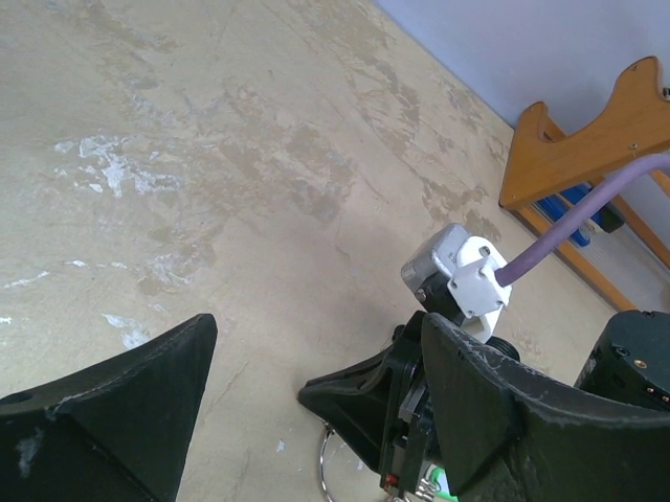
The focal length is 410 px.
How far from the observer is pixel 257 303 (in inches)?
12.18

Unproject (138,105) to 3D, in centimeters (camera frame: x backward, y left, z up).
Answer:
(-30.0, 15.0, 11.1)

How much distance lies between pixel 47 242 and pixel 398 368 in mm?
224

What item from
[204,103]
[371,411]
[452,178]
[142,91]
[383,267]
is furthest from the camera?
[452,178]

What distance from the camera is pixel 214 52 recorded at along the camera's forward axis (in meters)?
0.346

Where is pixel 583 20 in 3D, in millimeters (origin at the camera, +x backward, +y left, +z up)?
(-461, -279, 268)

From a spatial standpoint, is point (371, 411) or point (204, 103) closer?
point (371, 411)

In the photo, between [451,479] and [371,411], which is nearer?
[451,479]

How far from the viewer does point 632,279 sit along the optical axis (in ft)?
2.112

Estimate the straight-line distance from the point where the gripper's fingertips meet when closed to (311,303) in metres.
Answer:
0.187

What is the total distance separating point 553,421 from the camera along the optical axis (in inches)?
2.44

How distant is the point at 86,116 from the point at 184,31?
0.117 m

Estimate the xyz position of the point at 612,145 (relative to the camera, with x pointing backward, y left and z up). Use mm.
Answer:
(-404, -274, 109)

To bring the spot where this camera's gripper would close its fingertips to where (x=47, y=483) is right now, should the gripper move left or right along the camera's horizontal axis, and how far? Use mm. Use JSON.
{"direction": "left", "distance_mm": 36}

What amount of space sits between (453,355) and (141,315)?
22.4cm

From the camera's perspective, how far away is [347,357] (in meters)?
0.339

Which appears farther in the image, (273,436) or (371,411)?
(273,436)

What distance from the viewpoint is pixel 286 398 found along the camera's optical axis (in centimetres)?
30.2

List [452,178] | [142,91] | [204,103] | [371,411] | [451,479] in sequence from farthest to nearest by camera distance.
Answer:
[452,178] > [204,103] > [142,91] > [371,411] > [451,479]

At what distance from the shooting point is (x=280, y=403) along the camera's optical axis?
29.9 cm

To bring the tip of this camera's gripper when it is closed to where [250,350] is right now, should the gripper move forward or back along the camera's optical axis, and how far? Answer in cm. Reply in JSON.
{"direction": "forward", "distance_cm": 15.0}

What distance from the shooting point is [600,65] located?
0.500 m

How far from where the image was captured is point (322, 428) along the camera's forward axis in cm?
31.1

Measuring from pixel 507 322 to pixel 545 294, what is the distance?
94 mm

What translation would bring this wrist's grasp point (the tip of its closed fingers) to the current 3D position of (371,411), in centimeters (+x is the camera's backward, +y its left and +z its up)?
(-11.0, -2.8, -7.5)

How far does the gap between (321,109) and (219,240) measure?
0.569ft

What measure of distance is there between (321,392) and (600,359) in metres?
0.174
